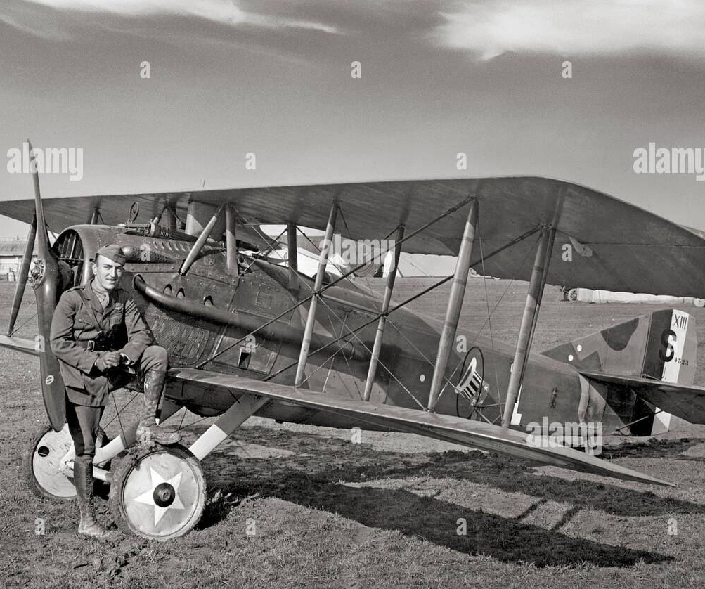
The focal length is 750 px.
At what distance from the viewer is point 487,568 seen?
4.81m

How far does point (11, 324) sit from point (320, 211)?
136 inches

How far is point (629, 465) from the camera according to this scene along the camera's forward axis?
7922mm

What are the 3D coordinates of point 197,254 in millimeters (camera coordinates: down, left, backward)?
(-324, 1260, -6094)

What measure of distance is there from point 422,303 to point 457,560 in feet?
84.3

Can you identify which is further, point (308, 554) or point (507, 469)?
point (507, 469)

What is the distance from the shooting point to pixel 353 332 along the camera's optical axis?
5985 millimetres

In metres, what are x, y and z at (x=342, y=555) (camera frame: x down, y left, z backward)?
(1.74, 0.07, -4.99)

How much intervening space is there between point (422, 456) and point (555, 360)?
187cm

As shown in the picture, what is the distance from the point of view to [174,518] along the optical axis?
16.9ft

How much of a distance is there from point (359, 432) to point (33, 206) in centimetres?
447

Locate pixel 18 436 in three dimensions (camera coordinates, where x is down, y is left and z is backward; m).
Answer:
(1.59, 3.73, -8.39)

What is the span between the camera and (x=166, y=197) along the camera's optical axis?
21.9 feet

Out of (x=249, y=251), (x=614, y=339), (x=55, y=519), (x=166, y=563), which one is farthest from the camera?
(x=614, y=339)

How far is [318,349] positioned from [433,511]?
167 cm

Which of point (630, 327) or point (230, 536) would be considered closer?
point (230, 536)

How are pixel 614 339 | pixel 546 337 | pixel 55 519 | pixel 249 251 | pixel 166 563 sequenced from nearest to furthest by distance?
pixel 166 563 < pixel 55 519 < pixel 249 251 < pixel 614 339 < pixel 546 337

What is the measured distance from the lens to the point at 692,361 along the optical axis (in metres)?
8.81

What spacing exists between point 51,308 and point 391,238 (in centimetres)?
344

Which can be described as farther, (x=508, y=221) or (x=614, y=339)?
(x=614, y=339)

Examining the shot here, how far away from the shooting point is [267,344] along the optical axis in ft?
20.8

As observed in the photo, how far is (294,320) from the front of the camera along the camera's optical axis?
6.51 m

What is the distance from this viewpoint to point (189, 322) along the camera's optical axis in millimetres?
5933
